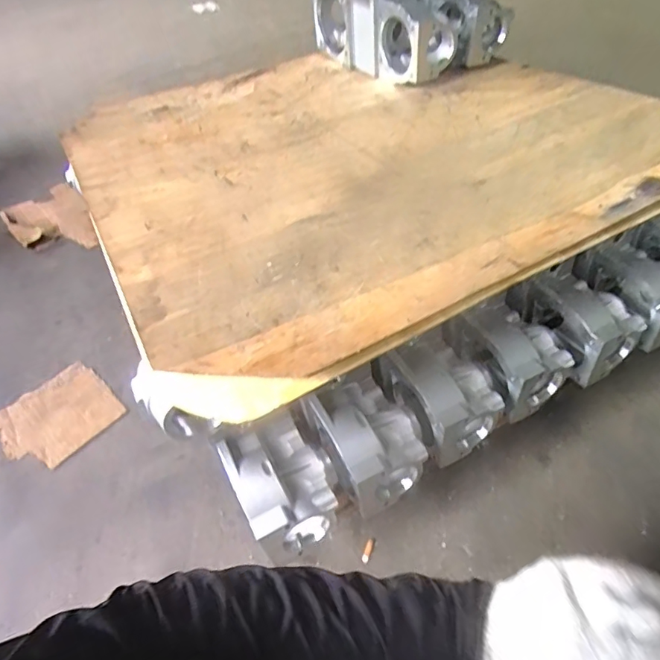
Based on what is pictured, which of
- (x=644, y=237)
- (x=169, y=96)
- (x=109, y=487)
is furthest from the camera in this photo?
(x=169, y=96)

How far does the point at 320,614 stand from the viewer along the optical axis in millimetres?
341

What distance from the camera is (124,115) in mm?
1256

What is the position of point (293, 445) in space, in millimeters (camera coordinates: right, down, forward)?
(-62, 195, 850)

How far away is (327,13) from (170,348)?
1.05 m

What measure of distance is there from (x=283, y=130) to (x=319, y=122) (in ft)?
0.28

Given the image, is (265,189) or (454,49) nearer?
(265,189)

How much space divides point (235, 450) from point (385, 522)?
15.63 inches

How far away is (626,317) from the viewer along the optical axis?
0.94m

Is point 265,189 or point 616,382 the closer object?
point 265,189

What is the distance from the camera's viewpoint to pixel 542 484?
1.00 m

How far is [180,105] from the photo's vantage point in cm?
128.1

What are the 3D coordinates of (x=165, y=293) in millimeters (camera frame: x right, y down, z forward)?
(-258, -57, 787)

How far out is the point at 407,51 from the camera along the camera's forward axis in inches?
47.12

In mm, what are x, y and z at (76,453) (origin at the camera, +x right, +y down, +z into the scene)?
(-624, 303, 1235)

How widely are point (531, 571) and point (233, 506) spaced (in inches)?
32.61

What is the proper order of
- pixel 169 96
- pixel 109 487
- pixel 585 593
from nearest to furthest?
pixel 585 593
pixel 109 487
pixel 169 96

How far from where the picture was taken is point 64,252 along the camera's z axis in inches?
72.35

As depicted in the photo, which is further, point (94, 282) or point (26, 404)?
point (94, 282)

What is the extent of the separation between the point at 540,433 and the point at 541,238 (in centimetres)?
50.4

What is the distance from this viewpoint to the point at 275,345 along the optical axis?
2.233ft

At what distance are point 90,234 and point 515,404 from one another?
5.795 feet

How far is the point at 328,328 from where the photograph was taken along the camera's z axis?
687 mm
